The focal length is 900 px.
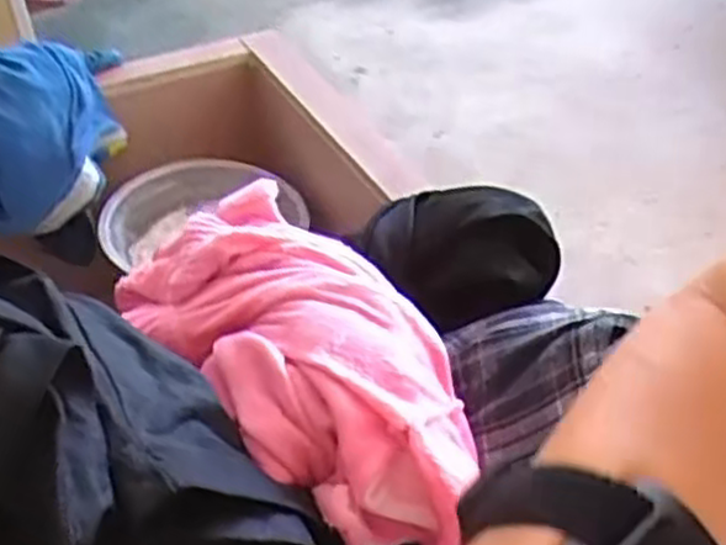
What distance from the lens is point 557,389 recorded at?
1.353 ft

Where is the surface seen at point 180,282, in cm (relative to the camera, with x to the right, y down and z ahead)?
(-8.7, 0.5, 43.5)

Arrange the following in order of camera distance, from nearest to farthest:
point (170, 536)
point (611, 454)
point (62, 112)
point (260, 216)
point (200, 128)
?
point (611, 454) < point (170, 536) < point (260, 216) < point (62, 112) < point (200, 128)

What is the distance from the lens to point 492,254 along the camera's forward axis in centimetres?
47.7

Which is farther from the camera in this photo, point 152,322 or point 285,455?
point 152,322

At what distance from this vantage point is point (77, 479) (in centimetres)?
30.3

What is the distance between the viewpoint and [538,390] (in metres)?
0.414

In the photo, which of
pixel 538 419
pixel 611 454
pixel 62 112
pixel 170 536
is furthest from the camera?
pixel 62 112

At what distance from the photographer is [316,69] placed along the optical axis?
253.6cm

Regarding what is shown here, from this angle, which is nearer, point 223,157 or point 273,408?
point 273,408

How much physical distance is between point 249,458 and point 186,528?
5.4cm

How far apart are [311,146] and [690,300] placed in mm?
539

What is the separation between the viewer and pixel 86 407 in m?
0.327

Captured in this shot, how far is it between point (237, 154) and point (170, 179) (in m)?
0.063

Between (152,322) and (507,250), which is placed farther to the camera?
(507,250)

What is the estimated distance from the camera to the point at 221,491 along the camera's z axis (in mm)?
323

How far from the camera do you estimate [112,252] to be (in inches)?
27.69

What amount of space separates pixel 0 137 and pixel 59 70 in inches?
2.95

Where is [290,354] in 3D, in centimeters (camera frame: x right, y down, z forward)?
(-3.0, 3.4, 37.8)

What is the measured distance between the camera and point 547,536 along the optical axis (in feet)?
0.657

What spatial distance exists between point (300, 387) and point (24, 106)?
1.467ft

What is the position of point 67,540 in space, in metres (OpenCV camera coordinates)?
(-0.095, 0.086, 0.290)

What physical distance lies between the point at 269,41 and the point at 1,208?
75.60 inches
